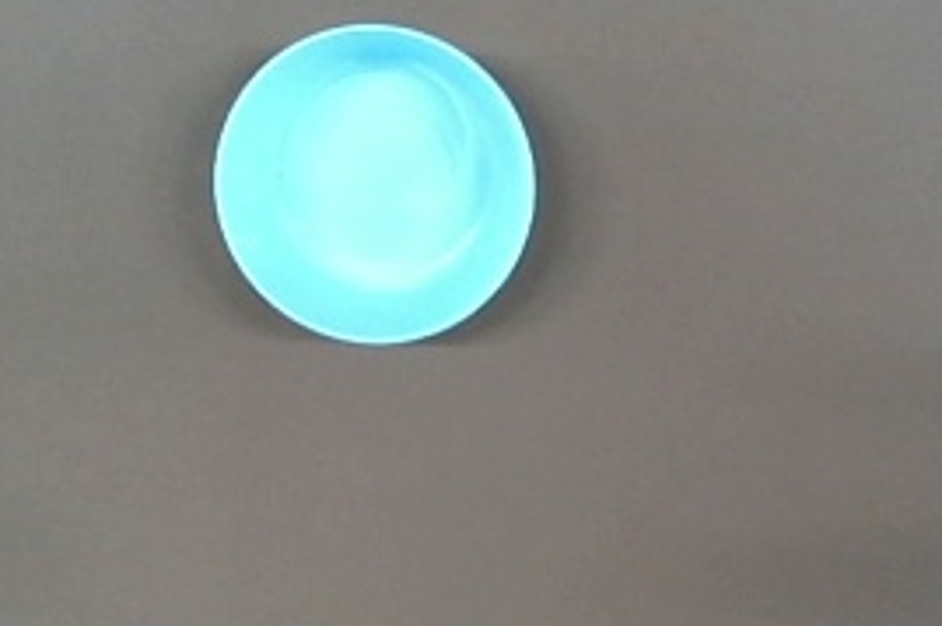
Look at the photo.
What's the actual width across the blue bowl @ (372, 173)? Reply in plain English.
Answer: From the image, the width of the blue bowl @ (372, 173) is estimated at 4.8 in.
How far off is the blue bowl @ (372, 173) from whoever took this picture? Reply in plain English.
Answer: Relative to the camera, the blue bowl @ (372, 173) sits at a depth of 21.6 in.
